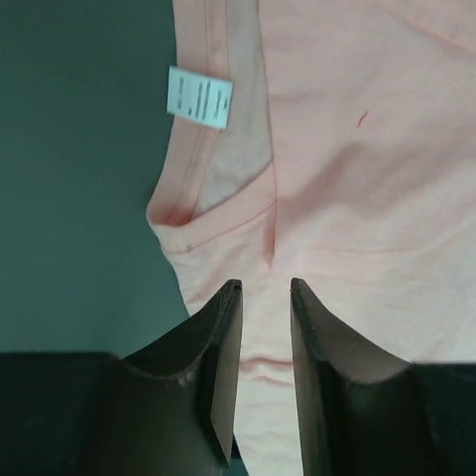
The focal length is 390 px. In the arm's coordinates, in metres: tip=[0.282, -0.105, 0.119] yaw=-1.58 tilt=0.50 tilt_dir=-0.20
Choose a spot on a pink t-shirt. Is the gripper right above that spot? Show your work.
Pink t-shirt: at (389, 168)
Where the gripper would land: (250, 210)
Gap right in the picture: about 0.087 m
Gap up in the picture: about 0.025 m
Picture right, in the arm's axes = (cos(yaw), sin(yaw)) = (cos(-1.58), sin(-1.58)) = (-0.009, -1.000)
Picture up, in the arm's axes = (-sin(yaw), cos(yaw)) = (1.000, -0.009)
Move = gap right * picture right + gap up * picture up = 0.087 * (-0.009, -1.000) + 0.025 * (1.000, -0.009) = (0.024, -0.087) m
Goal = tip + move = (0.282, -0.105) + (0.024, -0.087) = (0.306, -0.192) m
Length of the move = sqrt(0.024^2 + (-0.087)^2) = 0.090 m
Lined up (within 0.02 m)? 0.090 >= 0.02, so no
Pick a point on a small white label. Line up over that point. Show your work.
Small white label: at (199, 98)
Where the gripper would land: (250, 210)
Gap right in the picture: about -0.027 m
Gap up in the picture: about 0.067 m
Picture right, in the arm's axes = (cos(yaw), sin(yaw)) = (cos(-1.58), sin(-1.58)) = (-0.009, -1.000)
Picture up, in the arm's axes = (-sin(yaw), cos(yaw)) = (1.000, -0.009)
Move = gap right * picture right + gap up * picture up = -0.027 * (-0.009, -1.000) + 0.067 * (1.000, -0.009) = (0.067, 0.026) m
Goal = tip + move = (0.282, -0.105) + (0.067, 0.026) = (0.349, -0.079) m
Length of the move = sqrt(0.067^2 + 0.026^2) = 0.072 m
Lined up before the move (within 0.02 m)? 0.072 >= 0.02, so no
